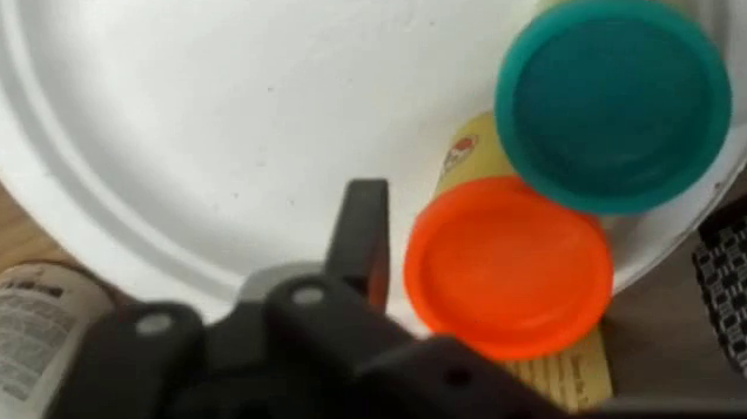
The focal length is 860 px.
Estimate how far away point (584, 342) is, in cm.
27.1
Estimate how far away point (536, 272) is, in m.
0.206
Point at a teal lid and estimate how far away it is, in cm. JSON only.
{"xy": [614, 92], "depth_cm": 18.7}
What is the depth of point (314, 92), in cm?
24.6
